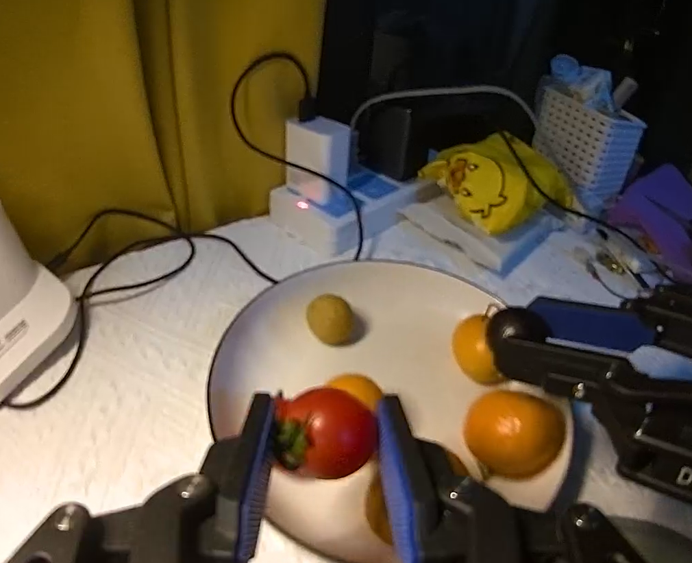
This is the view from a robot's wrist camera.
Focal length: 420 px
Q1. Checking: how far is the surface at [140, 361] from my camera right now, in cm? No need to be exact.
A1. 21 cm

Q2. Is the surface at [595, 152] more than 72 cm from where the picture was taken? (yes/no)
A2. No

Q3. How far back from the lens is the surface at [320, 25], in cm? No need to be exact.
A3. 25 cm

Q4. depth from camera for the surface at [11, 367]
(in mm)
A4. 173 mm

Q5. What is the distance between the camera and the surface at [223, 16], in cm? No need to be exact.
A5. 22 cm

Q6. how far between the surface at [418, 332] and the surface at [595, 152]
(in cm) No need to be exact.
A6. 29 cm

